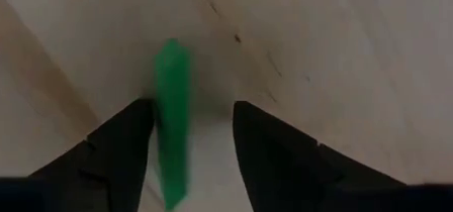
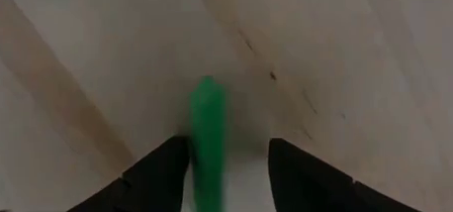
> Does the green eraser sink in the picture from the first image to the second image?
yes
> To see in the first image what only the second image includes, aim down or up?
up
